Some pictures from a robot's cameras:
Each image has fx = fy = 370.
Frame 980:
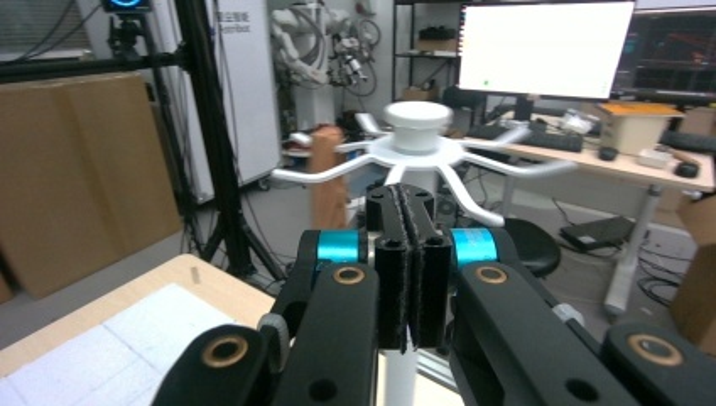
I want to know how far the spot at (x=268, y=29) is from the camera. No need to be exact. Close to 2.3 metres.
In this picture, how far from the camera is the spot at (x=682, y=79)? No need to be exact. Around 1.3 metres.
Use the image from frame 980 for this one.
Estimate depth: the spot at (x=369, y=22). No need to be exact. Its depth is about 3.3 metres.
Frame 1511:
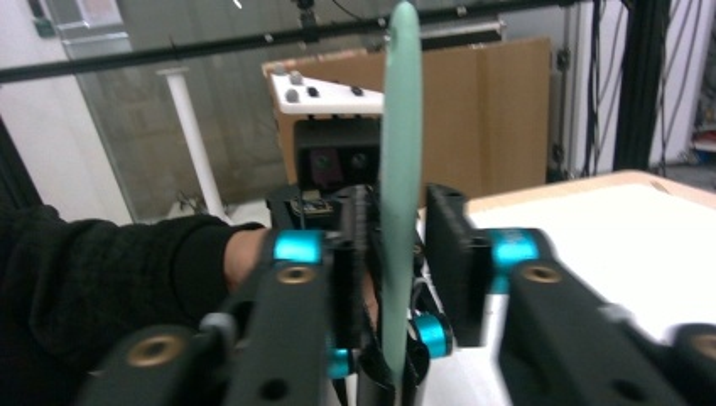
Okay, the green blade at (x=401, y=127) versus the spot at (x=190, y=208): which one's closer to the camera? Pretty sure it's the green blade at (x=401, y=127).
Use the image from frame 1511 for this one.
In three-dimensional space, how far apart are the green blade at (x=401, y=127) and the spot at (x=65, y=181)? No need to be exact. 3.1 metres
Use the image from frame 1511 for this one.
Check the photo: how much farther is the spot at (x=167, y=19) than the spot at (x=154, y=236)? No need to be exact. The spot at (x=167, y=19) sits 2.1 metres further back.
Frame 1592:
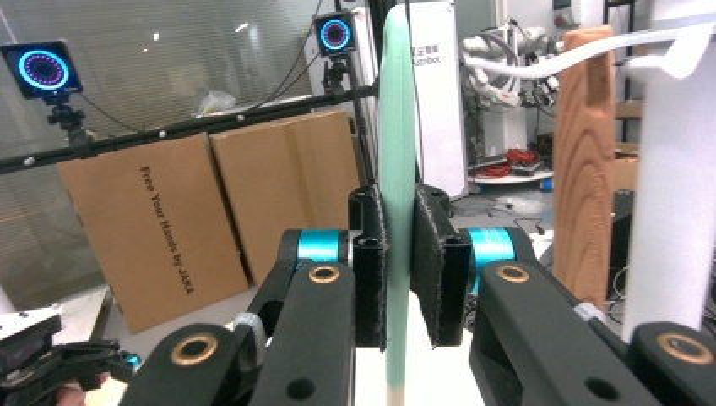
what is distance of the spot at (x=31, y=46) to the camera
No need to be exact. I'd say 0.9 metres.
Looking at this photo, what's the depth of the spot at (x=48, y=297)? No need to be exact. It's 2.4 metres away.
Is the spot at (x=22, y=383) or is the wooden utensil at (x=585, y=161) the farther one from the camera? The spot at (x=22, y=383) lies farther out.
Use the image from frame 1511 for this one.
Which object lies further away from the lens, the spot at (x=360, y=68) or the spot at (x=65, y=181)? It's the spot at (x=65, y=181).
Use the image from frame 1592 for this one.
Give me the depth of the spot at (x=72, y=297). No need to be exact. 2.3 metres.
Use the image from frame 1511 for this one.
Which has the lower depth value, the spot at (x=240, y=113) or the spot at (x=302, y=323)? Should be the spot at (x=302, y=323).
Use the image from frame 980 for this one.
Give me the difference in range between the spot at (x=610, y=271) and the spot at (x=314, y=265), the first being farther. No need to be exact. I'd say 1.7 metres.
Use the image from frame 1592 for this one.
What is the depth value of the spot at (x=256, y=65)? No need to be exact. Estimated at 2.8 metres.
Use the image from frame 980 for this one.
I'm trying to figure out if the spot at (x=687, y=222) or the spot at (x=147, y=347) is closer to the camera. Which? The spot at (x=147, y=347) is nearer the lens.
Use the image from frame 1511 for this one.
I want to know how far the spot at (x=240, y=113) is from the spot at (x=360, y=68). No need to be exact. They're about 1.2 metres apart.
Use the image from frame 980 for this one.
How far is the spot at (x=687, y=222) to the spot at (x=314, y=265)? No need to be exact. They're about 1.7 metres apart.
